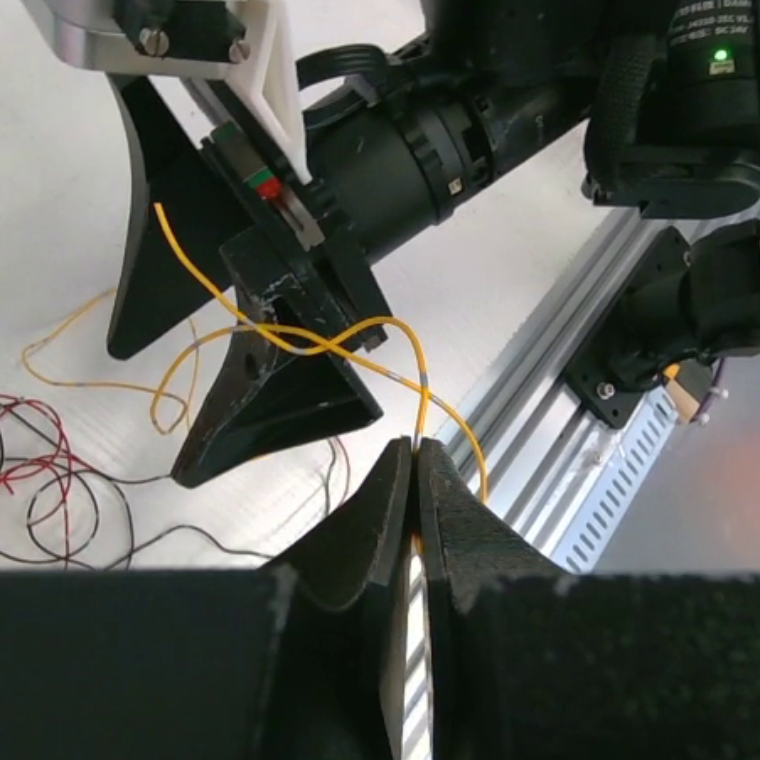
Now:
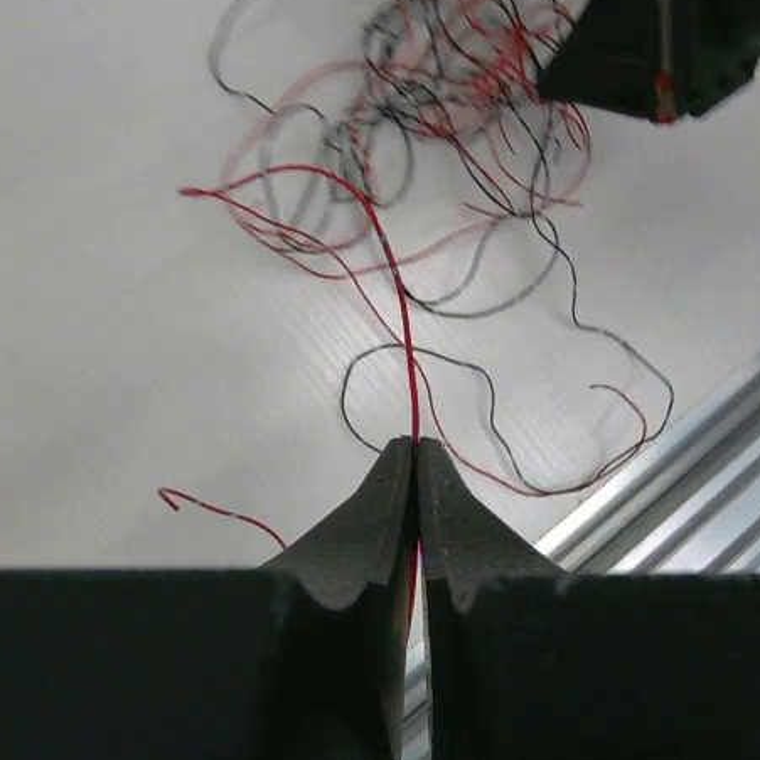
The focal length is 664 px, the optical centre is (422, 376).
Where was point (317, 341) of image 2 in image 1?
[91, 425]
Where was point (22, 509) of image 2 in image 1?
out of view
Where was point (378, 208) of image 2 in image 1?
hidden
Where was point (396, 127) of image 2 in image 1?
hidden
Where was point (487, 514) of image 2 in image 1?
on the gripper
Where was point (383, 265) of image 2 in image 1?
hidden
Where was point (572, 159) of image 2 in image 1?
hidden
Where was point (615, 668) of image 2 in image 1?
on the gripper
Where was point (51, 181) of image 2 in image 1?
out of view
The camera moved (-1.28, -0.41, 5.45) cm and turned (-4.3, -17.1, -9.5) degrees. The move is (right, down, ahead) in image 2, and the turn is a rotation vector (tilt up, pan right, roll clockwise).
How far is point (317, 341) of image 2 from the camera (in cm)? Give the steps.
In image 1: (91, 425)
Lens distortion: small
Without the rotation = (91, 425) rotated by (4.3, 17.1, 9.5) degrees = (312, 338)
Disparity in x = 312 - 317 = -5 px, too small to triangulate
Depth ≈ 34.1 cm
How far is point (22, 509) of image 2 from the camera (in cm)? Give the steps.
In image 1: out of view, so can't triangulate
Depth ≈ 30.9 cm
